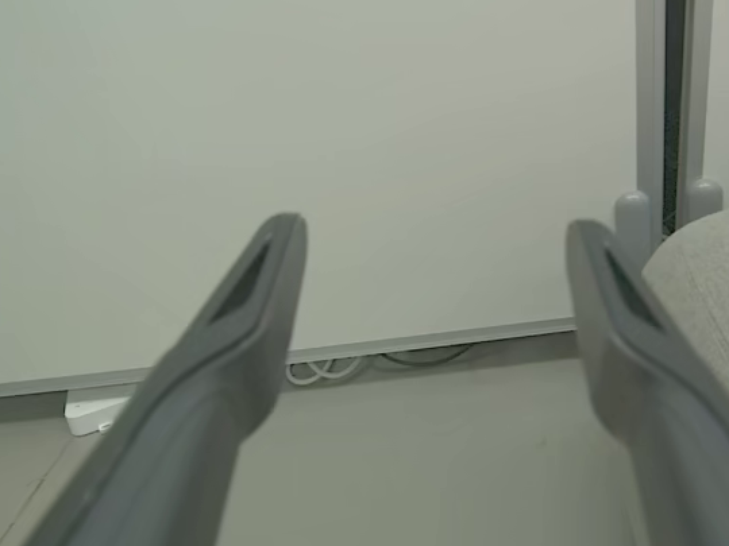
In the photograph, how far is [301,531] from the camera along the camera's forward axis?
72.1cm

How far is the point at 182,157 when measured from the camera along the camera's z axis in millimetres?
727

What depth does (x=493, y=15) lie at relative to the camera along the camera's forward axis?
61.9 centimetres

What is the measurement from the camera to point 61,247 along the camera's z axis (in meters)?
0.800

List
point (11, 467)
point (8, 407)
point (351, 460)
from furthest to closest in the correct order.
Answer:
point (8, 407) → point (11, 467) → point (351, 460)

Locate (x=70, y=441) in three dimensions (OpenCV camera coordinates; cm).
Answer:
(-37.2, 21.2, 91.3)

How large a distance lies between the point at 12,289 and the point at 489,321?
57.1 centimetres

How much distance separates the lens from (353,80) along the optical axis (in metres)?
0.666

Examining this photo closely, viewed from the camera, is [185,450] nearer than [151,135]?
Yes

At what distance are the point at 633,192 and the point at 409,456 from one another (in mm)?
394

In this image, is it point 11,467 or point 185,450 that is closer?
point 185,450

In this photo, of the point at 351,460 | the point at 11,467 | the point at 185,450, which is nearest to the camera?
the point at 185,450

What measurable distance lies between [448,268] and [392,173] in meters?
0.138

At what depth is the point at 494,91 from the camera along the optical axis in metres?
0.659

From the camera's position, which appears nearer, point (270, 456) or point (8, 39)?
point (8, 39)

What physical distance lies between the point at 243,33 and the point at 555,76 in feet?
1.042

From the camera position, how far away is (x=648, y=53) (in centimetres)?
62.4

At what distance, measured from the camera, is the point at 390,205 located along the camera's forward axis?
738mm

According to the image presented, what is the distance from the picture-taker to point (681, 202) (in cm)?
71.6

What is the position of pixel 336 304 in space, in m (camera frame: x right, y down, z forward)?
(-0.032, 0.035, 0.813)

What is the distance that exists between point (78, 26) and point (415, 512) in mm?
598

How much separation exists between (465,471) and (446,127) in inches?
14.81

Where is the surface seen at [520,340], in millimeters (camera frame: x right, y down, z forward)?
(215, 92, 908)
